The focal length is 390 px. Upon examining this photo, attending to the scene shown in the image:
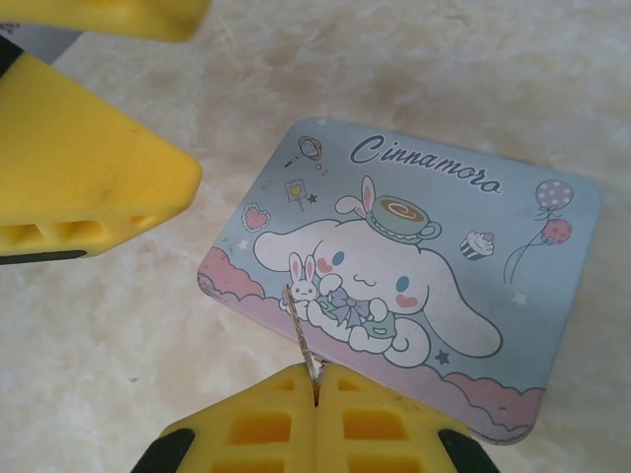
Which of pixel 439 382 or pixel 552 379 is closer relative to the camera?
pixel 439 382

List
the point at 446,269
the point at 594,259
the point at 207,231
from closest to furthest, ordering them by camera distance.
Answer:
the point at 446,269
the point at 594,259
the point at 207,231

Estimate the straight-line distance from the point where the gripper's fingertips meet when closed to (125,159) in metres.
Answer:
0.075

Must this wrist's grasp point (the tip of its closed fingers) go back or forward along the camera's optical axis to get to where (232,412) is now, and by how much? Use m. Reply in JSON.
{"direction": "back", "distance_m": 0.023}

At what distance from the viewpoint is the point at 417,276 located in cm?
18.1

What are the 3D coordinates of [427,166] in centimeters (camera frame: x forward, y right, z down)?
(20.7, 6.0, -4.0)

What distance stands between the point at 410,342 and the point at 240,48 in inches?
15.45

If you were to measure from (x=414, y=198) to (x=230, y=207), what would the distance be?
0.590 feet

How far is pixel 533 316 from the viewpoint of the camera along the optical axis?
160mm

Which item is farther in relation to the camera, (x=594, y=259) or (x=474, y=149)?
(x=474, y=149)

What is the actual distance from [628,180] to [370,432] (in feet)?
0.899

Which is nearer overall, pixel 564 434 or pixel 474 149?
pixel 564 434

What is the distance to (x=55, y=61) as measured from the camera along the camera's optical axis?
541 mm

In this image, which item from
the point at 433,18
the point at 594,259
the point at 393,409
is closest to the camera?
the point at 393,409

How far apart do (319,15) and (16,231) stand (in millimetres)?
419

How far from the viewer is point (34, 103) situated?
0.098 m

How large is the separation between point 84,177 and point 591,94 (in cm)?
34.0

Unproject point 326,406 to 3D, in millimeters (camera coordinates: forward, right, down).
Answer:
(71, 2, 31)

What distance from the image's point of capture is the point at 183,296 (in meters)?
0.302

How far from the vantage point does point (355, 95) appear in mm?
352

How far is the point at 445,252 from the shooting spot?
0.600ft

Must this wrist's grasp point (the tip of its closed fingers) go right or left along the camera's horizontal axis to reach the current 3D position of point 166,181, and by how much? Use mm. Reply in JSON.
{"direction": "left", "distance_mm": 39}

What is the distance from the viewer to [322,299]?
0.189m

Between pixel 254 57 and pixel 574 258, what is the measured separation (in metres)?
0.372

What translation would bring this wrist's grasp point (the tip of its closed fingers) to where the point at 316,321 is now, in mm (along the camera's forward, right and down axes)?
(91, 0, 3)

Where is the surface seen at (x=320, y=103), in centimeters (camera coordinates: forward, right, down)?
(35.9, 0.5, -12.7)

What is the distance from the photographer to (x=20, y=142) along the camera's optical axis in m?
0.092
